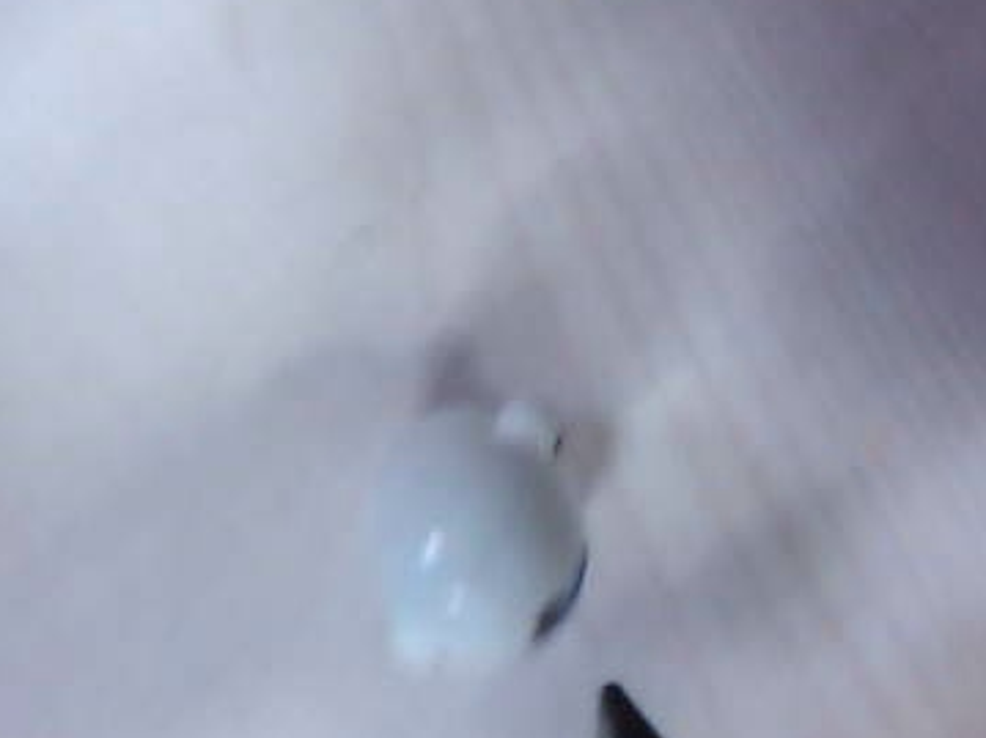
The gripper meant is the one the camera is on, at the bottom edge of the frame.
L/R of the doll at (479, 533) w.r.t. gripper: right
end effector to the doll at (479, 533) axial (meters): 0.02
